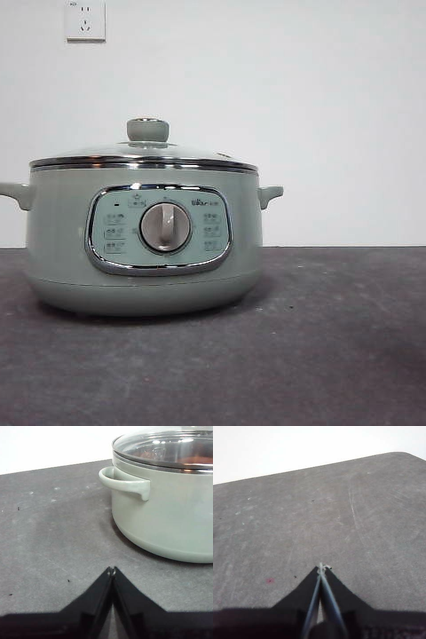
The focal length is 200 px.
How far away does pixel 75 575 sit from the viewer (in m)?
0.281

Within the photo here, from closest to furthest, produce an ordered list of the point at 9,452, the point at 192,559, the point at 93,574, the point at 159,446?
the point at 192,559
the point at 93,574
the point at 159,446
the point at 9,452

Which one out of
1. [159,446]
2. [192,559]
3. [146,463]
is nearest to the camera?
[146,463]

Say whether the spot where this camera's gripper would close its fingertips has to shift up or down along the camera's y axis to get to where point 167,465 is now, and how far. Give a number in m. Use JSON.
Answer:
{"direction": "up", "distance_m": 0.096}

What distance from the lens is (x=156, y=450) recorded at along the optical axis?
1.202 ft

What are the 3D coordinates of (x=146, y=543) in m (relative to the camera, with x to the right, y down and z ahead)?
(0.054, 0.014, 0.271)

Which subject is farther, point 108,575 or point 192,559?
point 192,559

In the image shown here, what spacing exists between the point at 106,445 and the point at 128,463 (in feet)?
1.785

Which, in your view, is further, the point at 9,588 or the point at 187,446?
the point at 187,446

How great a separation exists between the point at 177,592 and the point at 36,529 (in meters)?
0.271

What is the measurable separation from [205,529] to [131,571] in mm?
111

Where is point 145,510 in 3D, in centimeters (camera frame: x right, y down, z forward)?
(4.8, -2.6, 24.4)

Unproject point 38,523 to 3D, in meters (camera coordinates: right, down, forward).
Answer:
(-0.132, -0.017, 0.400)

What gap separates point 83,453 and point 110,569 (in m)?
0.674

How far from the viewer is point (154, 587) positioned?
0.254 meters

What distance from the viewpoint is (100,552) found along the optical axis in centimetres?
31.7

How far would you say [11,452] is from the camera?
2.128 feet

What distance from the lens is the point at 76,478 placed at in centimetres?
59.8

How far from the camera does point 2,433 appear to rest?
24.25 inches

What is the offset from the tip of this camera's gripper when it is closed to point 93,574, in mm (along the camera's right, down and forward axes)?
(-21, 31, 148)

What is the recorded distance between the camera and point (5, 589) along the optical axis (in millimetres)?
269

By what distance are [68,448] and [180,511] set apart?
1.918ft

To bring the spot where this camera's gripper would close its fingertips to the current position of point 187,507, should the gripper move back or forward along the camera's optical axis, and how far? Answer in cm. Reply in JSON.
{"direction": "forward", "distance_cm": 8.3}

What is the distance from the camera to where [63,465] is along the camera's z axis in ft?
2.348

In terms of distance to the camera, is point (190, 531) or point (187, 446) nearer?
point (190, 531)

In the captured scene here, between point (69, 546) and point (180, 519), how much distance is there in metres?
0.185

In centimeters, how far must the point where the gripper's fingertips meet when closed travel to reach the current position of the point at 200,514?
13.6
